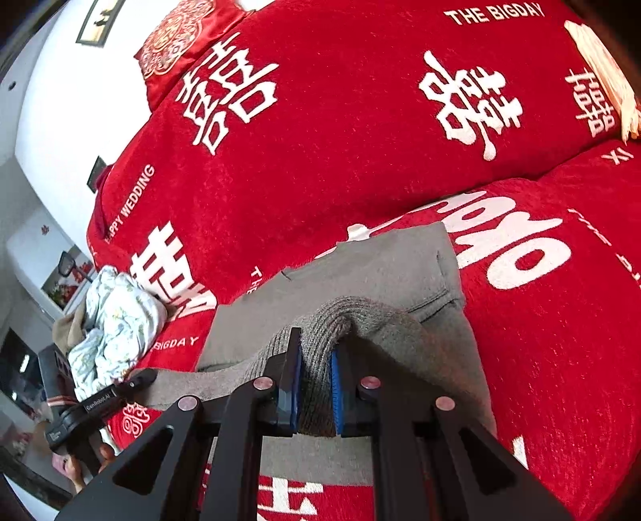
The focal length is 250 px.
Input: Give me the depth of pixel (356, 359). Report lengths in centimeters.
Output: 9.3
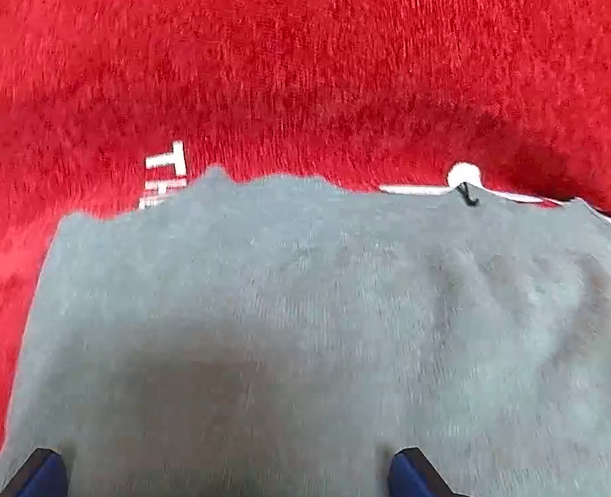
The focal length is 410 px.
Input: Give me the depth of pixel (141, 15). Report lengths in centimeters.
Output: 24.2
